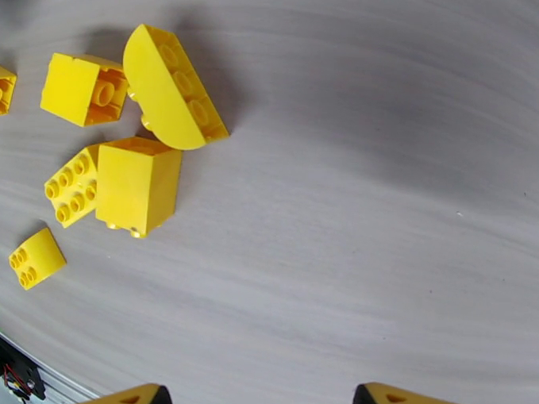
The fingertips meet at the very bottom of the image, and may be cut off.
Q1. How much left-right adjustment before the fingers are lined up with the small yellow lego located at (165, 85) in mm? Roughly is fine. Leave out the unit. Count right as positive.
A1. -44

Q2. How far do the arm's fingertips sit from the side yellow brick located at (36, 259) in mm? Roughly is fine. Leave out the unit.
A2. 202

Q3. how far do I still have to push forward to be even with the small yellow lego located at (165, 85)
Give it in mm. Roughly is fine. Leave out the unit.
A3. 79

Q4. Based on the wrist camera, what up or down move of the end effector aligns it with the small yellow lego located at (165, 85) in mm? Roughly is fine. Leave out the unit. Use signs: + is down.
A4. -84

